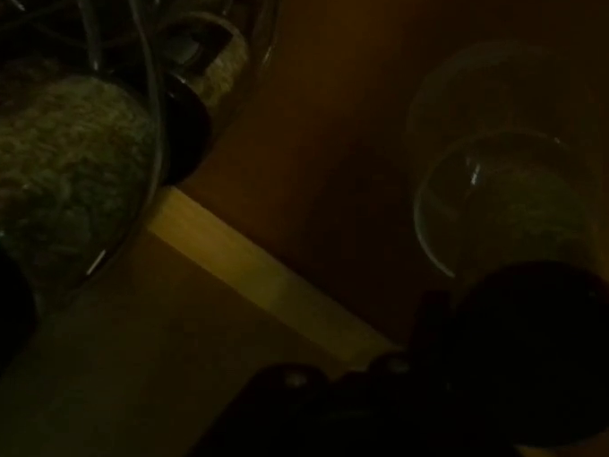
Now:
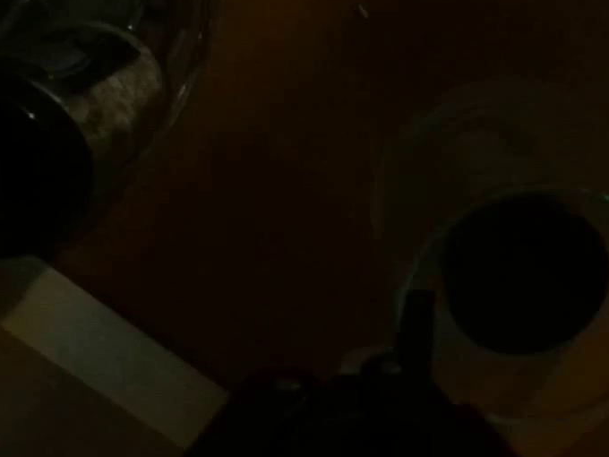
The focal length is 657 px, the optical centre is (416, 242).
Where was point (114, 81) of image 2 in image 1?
[218, 62]
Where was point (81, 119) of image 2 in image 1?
[200, 92]
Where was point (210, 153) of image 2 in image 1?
[284, 101]
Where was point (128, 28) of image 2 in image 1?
[222, 14]
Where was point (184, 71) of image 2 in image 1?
[264, 42]
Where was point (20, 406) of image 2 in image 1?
[166, 283]
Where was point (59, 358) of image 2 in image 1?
[188, 253]
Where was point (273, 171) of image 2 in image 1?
[332, 113]
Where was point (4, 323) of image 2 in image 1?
[151, 228]
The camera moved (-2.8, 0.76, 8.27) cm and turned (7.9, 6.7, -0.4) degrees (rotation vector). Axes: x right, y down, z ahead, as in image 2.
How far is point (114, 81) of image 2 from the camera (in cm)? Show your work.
In image 1: (218, 62)
Lens distortion: small
Without the rotation = (218, 62) rotated by (-7.9, -6.7, 0.4) degrees = (139, 149)
Shift in y = 149 - 81 = 68 px
Pixels from centre = 149 - 242 = -93 px
Depth = (focal length * move down - pixels from centre * move ahead) / shift = (657 * 0.76 - (-93) * 8.27) / 68 = (499.32 - (-769.11)) / 68 = 1268.43 / 68 = 18.7 cm
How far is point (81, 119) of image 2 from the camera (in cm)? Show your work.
In image 1: (200, 92)
Lens distortion: small
Without the rotation = (200, 92) rotated by (-7.9, -6.7, 0.4) degrees = (118, 179)
Shift in y = 179 - 119 = 60 px
Pixels from centre = 179 - 242 = -63 px
Depth = (focal length * move down - pixels from centre * move ahead) / shift = (657 * 0.76 - (-63) * 8.27) / 60 = (499.32 - (-521.01)) / 60 = 1020.33 / 60 = 17.0 cm
